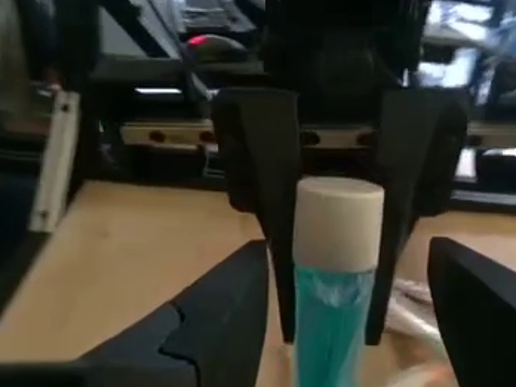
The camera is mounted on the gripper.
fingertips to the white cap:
Left: 0.4 cm, up: 0.9 cm and forward: 0.6 cm
